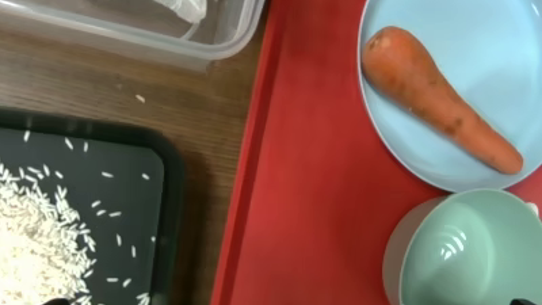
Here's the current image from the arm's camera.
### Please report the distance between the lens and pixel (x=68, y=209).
259 millimetres.

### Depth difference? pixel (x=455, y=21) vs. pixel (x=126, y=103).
48 millimetres.

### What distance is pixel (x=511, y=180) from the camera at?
314 millimetres.

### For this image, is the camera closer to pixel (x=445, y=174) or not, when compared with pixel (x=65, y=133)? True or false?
False.

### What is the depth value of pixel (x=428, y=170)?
311 millimetres.

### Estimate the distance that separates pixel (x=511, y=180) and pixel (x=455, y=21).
125 millimetres.

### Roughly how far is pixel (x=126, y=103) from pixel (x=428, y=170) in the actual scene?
209 millimetres.

